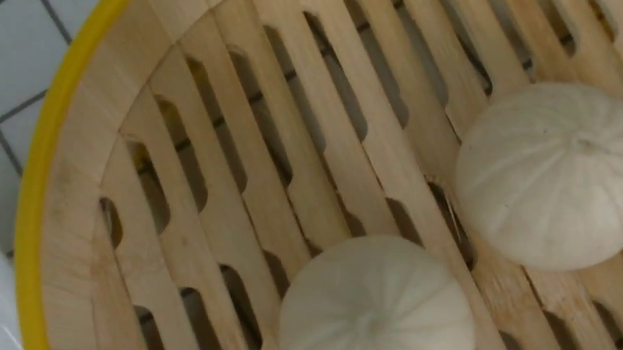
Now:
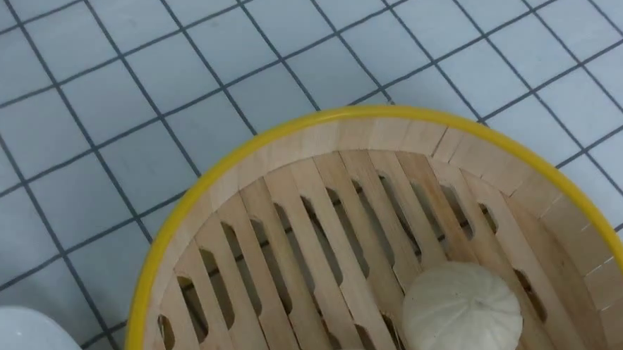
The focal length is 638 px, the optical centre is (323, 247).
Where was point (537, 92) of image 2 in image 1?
out of view
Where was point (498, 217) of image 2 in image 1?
[617, 16]
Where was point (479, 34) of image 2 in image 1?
out of view
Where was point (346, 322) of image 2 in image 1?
[372, 194]
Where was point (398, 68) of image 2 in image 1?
out of view
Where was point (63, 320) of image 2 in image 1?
out of view
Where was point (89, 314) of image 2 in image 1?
hidden
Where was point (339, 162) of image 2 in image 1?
out of view
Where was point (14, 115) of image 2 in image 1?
out of view
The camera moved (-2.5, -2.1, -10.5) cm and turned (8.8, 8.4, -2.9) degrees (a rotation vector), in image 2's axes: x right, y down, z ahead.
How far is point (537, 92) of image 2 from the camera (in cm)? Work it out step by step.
Same point in image 1: out of view, so can't triangulate
Depth ≈ 40.5 cm
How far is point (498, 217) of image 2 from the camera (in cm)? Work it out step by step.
Same point in image 1: (617, 16)
Lens distortion: small
Corrected for the turn = (617, 16) rotated by (-8.8, -8.4, 2.9) degrees = (509, 142)
Parallax in y = 142 - 217 = -75 px
Pixels from centre = 142 - 247 = -105 px
Depth = (focal length * move down - pixels from centre * move ahead) / parallax = (638 * (-2.1) - (-105) * (-10.5)) / (-75) = (-1339.8 - 1102.5) / (-75) = -2442.3 / (-75) = 32.6 cm
